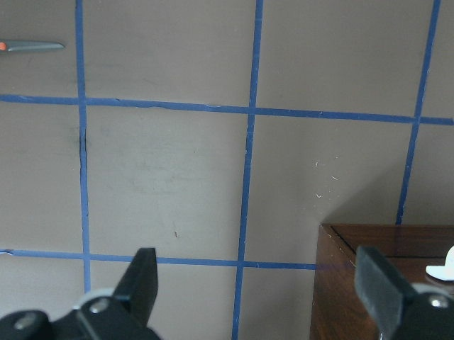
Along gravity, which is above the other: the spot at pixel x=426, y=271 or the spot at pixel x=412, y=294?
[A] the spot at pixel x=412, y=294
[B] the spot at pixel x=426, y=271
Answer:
[A] the spot at pixel x=412, y=294
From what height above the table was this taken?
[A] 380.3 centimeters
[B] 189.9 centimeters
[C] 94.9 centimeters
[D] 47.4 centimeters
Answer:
[D] 47.4 centimeters
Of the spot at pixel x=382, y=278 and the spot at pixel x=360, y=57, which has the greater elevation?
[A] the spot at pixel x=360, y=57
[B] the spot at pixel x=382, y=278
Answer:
[B] the spot at pixel x=382, y=278
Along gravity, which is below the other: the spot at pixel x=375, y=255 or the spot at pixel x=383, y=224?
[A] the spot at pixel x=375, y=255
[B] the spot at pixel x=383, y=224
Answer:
[B] the spot at pixel x=383, y=224
